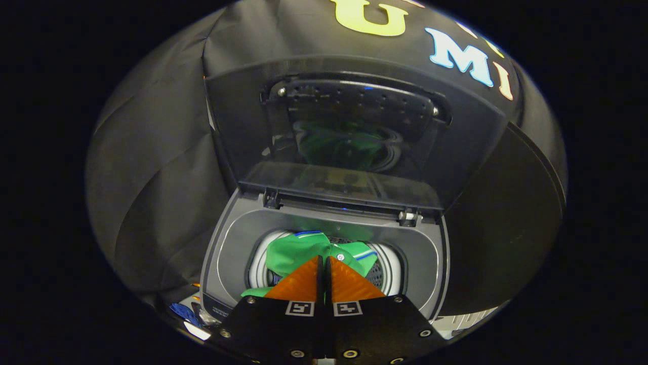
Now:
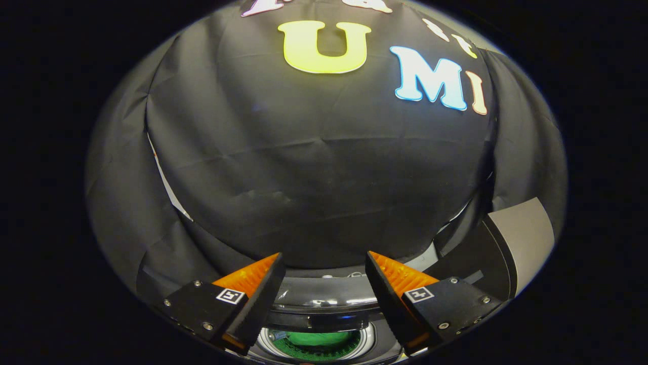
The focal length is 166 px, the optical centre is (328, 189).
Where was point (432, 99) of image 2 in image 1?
[462, 70]
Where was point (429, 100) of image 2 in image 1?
[459, 69]
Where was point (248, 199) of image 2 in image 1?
hidden
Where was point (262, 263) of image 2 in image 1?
moved
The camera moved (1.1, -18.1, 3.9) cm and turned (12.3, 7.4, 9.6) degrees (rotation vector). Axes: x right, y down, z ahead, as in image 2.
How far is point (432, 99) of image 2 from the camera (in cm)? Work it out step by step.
Match in image 1: (462, 70)
Lens distortion: too large to triangulate
Depth: about 45.7 cm
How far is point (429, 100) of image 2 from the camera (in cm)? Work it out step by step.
Match in image 1: (459, 69)
Lens distortion: too large to triangulate
Depth: about 46.1 cm
